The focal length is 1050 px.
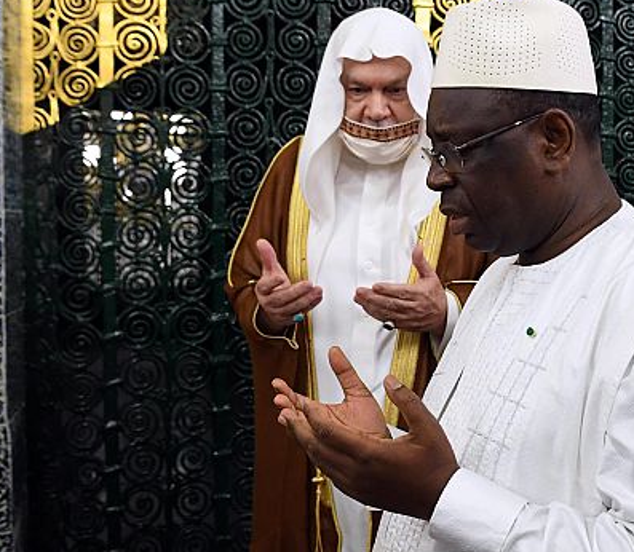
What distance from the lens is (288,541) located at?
8.89 feet

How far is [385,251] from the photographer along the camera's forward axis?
2.67m

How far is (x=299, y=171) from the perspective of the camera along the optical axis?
2.74 metres

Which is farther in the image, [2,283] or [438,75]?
[2,283]

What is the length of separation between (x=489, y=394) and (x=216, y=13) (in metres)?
2.28

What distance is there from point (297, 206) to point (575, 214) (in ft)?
5.09

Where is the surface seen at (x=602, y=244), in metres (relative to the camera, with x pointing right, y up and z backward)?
(0.33, 0.04, -1.21)

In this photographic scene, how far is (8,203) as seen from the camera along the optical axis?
2.85 m

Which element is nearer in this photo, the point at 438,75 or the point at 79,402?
the point at 438,75

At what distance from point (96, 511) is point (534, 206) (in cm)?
245

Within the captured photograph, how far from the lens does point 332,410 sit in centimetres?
114

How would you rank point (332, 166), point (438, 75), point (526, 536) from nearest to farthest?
point (526, 536)
point (438, 75)
point (332, 166)

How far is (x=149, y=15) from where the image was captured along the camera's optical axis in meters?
3.22

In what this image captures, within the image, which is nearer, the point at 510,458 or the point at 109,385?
the point at 510,458

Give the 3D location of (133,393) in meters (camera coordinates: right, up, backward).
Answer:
(-0.58, -0.37, -3.32)

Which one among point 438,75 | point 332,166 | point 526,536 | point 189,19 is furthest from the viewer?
point 189,19

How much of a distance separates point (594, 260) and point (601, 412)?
19 cm

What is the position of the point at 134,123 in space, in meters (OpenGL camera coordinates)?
(-0.57, 0.47, -3.25)

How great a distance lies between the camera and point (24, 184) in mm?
3163

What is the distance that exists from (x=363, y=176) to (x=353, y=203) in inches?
3.0

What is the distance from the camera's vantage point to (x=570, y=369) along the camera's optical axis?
1160 millimetres

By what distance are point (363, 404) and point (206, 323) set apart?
2.23 m

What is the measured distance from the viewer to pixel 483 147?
1.20 m
